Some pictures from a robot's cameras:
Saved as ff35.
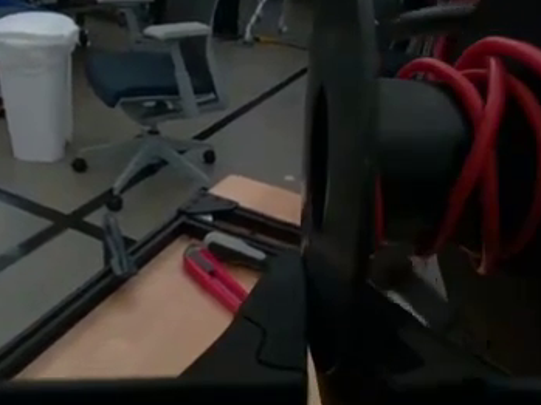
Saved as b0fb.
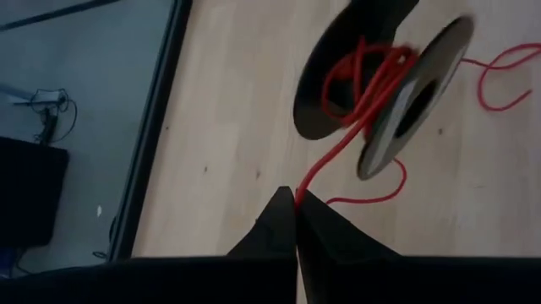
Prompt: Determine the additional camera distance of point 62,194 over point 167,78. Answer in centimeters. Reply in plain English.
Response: It's 137 cm farther away.

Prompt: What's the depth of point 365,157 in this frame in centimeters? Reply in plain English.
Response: That's 10 cm.

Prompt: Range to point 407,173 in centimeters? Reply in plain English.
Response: 24 cm.

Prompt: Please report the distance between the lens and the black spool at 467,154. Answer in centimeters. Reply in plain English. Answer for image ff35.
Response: About 10 cm from the camera.

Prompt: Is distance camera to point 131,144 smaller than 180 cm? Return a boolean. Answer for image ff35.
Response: false

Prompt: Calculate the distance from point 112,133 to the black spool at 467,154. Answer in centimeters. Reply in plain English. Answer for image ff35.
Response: My estimate is 271 cm.

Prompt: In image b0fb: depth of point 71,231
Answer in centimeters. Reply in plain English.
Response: Roughly 163 cm from the viewpoint.

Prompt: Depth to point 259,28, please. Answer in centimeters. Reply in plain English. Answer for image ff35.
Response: Estimated at 485 cm.

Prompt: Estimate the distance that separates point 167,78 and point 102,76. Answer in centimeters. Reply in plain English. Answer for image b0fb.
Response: The distance is about 184 cm.

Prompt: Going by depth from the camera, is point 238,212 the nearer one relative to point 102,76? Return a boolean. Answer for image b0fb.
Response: true

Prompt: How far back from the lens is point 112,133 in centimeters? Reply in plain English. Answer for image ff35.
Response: Point 112,133 sits about 264 cm away.

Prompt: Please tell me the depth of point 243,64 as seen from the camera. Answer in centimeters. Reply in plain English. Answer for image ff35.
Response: Maybe 411 cm.

